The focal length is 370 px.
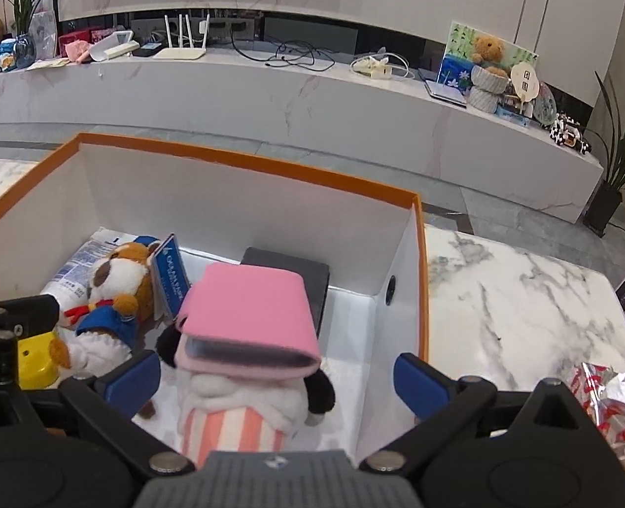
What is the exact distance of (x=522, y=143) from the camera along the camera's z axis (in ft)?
3.937

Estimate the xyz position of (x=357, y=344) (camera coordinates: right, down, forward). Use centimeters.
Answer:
(3.7, 7.3, 29.2)

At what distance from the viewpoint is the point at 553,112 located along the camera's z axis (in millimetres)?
1244

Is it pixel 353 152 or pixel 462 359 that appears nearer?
pixel 462 359

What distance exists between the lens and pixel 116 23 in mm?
1324

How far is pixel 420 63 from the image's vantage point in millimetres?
1372

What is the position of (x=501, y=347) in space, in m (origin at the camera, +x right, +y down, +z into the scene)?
(0.182, 0.087, 0.312)

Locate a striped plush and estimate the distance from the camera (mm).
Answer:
[230,423], 169 mm

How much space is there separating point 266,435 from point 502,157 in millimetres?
1405

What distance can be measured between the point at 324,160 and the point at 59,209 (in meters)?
1.143

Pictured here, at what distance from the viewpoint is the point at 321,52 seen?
1.401m

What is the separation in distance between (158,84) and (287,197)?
1298 mm

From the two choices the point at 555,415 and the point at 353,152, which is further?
the point at 353,152

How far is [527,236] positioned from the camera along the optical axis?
1211 millimetres

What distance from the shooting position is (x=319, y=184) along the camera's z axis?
0.263 metres

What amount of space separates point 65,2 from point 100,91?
64.4cm

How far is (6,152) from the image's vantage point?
1198 millimetres

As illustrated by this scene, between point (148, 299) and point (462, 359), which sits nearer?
point (148, 299)
